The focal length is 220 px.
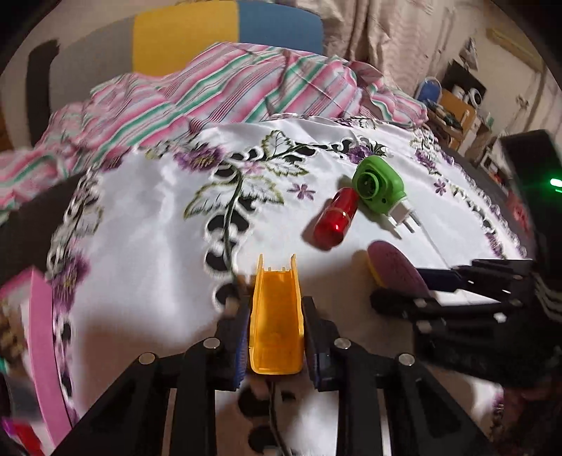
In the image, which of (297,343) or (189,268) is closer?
(297,343)

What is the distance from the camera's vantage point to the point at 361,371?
0.193 feet

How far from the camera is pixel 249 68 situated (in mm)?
403

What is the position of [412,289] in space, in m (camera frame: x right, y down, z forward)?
(0.093, 0.030, 0.125)

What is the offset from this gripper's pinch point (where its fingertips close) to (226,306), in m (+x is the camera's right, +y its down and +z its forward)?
(-0.032, 0.005, 0.004)

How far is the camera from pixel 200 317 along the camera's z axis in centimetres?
12.9

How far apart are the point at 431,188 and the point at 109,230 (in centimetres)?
43.2

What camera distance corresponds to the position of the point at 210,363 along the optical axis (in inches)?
2.62

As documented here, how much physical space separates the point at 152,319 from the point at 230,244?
3.17 inches

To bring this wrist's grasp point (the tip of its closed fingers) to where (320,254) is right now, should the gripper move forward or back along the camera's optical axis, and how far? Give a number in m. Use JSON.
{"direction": "forward", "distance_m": 0.040}

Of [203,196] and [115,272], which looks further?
[203,196]

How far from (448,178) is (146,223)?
513mm

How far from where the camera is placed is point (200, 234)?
0.166m

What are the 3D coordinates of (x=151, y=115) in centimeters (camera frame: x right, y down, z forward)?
(-26.9, -27.9, 34.6)

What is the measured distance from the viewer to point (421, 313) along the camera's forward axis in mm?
95

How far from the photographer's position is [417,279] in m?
0.130

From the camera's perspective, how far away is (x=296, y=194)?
8.26 inches

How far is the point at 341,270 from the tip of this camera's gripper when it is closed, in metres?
0.063

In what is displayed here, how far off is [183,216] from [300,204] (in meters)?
0.109

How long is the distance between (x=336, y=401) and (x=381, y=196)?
0.183 metres

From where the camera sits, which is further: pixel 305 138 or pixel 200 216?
pixel 305 138

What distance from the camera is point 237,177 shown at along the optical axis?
0.699ft

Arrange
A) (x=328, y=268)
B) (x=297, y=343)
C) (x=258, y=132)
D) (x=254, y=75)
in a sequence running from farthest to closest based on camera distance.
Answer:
1. (x=254, y=75)
2. (x=258, y=132)
3. (x=328, y=268)
4. (x=297, y=343)

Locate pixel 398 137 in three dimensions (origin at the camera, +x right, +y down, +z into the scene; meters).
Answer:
(0.273, -0.241, 0.383)

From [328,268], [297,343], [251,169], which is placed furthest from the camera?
[251,169]

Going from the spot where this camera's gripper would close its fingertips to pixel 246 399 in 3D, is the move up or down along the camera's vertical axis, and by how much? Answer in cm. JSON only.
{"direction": "down", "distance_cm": 5.5}

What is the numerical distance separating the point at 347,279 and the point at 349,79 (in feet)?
1.787
